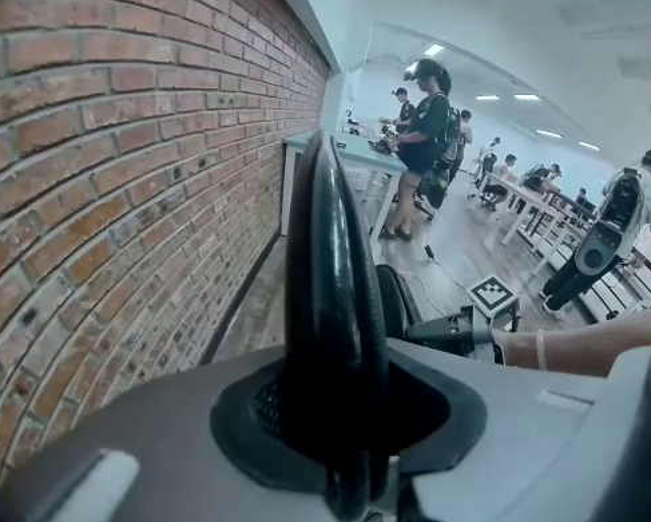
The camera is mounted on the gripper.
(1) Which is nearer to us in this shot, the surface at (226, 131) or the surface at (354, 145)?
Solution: the surface at (226, 131)
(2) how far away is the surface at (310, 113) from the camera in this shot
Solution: about 154 cm
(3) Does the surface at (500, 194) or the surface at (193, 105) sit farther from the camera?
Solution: the surface at (500, 194)
